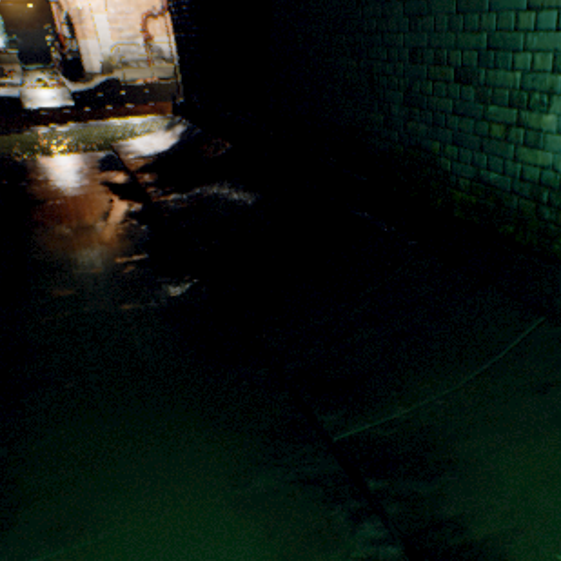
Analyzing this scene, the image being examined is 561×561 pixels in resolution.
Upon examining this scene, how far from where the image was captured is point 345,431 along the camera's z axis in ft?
9.22

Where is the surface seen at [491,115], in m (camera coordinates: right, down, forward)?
(1.25, -0.95, 3.46)

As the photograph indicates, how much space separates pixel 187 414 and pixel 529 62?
2.65 metres

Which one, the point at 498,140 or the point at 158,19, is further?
the point at 158,19

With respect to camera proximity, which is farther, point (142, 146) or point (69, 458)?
point (142, 146)

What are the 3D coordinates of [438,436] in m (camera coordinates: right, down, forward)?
(0.76, 0.76, 2.64)

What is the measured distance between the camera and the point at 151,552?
7.83 feet

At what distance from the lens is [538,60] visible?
9.95ft

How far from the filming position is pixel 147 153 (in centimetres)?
1032

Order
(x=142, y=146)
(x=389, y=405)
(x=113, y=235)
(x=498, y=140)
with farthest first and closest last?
(x=142, y=146), (x=113, y=235), (x=498, y=140), (x=389, y=405)

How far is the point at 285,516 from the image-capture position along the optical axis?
248cm

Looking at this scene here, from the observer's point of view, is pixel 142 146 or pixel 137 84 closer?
pixel 142 146

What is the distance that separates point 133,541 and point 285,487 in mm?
701

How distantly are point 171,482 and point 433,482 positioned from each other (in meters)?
1.26

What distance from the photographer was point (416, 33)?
4.05 metres

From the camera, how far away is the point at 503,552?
1979 millimetres

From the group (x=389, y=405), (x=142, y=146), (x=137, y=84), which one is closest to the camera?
(x=389, y=405)

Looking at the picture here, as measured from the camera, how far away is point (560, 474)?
224 cm

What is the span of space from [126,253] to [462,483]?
4522mm

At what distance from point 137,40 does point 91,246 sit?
20.7 metres

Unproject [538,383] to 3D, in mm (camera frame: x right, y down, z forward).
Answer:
(1278, 518, 2691)

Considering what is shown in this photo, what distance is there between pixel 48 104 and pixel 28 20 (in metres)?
32.2

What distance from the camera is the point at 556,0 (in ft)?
9.38
